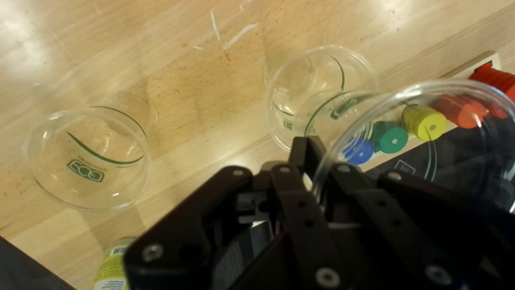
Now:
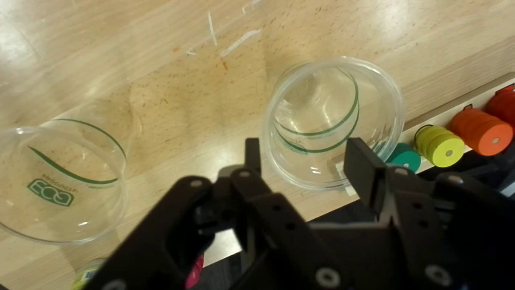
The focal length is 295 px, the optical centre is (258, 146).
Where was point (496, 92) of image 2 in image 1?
[475, 69]
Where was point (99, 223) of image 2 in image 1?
[127, 194]
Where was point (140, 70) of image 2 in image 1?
[155, 64]
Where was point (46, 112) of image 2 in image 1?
[76, 105]
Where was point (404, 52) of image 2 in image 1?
[387, 37]
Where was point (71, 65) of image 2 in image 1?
[96, 63]
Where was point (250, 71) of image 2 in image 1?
[250, 61]
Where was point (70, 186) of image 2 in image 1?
[101, 166]
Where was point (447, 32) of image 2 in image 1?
[424, 17]
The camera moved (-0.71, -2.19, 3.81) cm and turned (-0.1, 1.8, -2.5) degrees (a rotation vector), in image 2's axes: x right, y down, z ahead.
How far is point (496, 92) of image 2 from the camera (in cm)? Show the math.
Same point in image 1: (475, 69)
Lens distortion: small
Corrected for the turn = (475, 69) rotated by (0.1, -1.8, 2.5) degrees = (464, 79)
Shift in x = 464 - 496 = -32 px
Pixels from centre = 464 - 258 = 206 px
Depth = (focal length * move right - pixels from centre * move ahead) / shift = (295 * (-0.71) - 206 * 3.81) / (-32) = (-209.45 - 784.86) / (-32) = -994.31 / (-32) = 31.1 cm
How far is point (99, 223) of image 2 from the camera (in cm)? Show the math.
Same point in image 1: (127, 194)
Lens distortion: small
Corrected for the turn = (127, 194) rotated by (0.1, -1.8, 2.5) degrees = (114, 188)
Shift in y = 188 - 223 = -35 px
Pixels from centre = 188 - 146 = 42 px
Depth = (focal length * move down - pixels from centre * move ahead) / shift = (295 * (-2.19) - 42 * 3.81) / (-35) = (-646.05 - 160.02) / (-35) = -806.07 / (-35) = 23.0 cm
